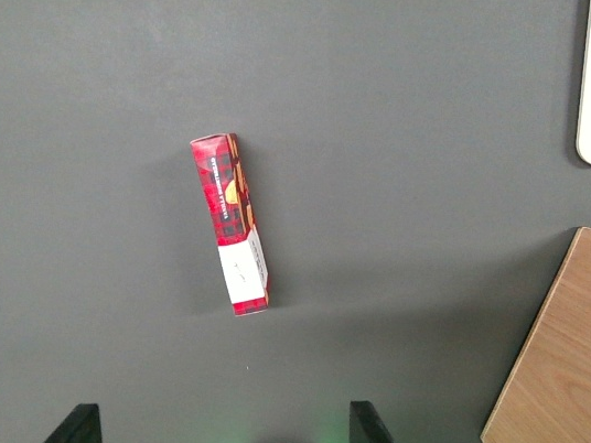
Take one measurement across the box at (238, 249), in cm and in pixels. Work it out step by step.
Actual span ≈ 21.0 cm
Endpoints: (211, 136), (254, 312)
Apparent span = √((254 - 211)² + (312 - 136)²) = 181 px
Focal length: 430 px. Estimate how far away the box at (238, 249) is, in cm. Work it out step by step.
Depth = focal length · actual span / apparent span = 430 · 21.0 / 181 = 49.9 cm
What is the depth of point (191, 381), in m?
0.67
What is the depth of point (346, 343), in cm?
64.0
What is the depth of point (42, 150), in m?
0.57
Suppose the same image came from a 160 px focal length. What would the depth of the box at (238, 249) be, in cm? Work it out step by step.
Depth = focal length · actual span / apparent span = 160 · 21.0 / 181 = 18.6 cm
